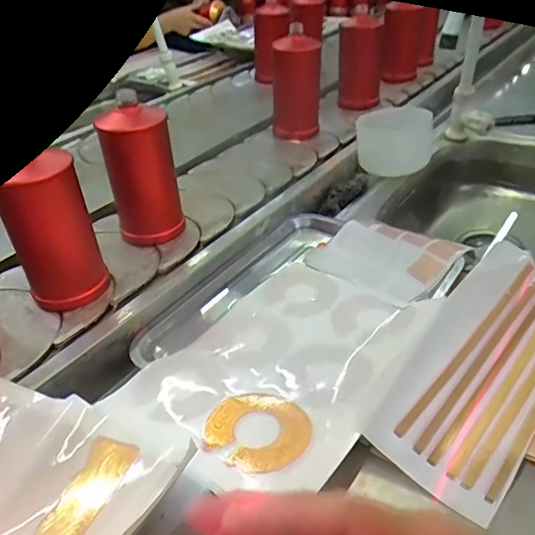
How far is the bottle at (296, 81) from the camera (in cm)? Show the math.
Edges: (296, 22), (296, 140)
Real size ~ 21.7 cm
Size in the image = 140 - 22 = 118 px
Focal length ~ 500 px
Depth = focal length * real size / size in the image = 500 * 21.7 / 118 = 91.9 cm
